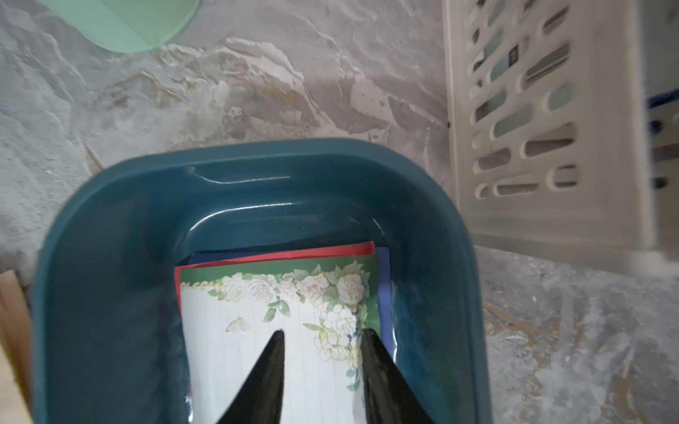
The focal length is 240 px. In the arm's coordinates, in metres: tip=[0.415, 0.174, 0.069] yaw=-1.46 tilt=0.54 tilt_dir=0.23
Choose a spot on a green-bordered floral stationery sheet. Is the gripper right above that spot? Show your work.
Green-bordered floral stationery sheet: at (314, 298)
Where the gripper would land: (332, 311)
Gap right in the picture ≈ -0.009 m
Gap up in the picture ≈ 0.007 m
Picture right, in the arm's axes = (cos(yaw), sin(yaw)) = (cos(-1.46), sin(-1.46)) = (0.111, -0.994)
Picture up, in the arm's axes = (-sin(yaw), cos(yaw)) = (0.994, 0.111)
Move = gap right · picture right + gap up · picture up = -0.009 · (0.111, -0.994) + 0.007 · (0.994, 0.111) = (0.006, 0.010) m
Goal = tip + move = (0.415, 0.174) + (0.006, 0.010) = (0.421, 0.184) m
Length of the move = √(0.006² + 0.010²) = 0.012 m
Lined up (within 0.02 m)? 0.012 < 0.02, so yes
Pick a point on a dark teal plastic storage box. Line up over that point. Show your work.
Dark teal plastic storage box: at (170, 204)
Where the gripper would land: (332, 311)
Gap right in the picture ≈ -0.084 m
Gap up in the picture ≈ 0.055 m
Picture right, in the arm's axes = (cos(yaw), sin(yaw)) = (cos(-1.46), sin(-1.46)) = (0.111, -0.994)
Picture up, in the arm's axes = (-sin(yaw), cos(yaw)) = (0.994, 0.111)
Move = gap right · picture right + gap up · picture up = -0.084 · (0.111, -0.994) + 0.055 · (0.994, 0.111) = (0.045, 0.090) m
Goal = tip + move = (0.415, 0.174) + (0.045, 0.090) = (0.460, 0.264) m
Length of the move = √(0.045² + 0.090²) = 0.101 m
Already lined up (within 0.02 m)? 0.101 ≥ 0.02, so no
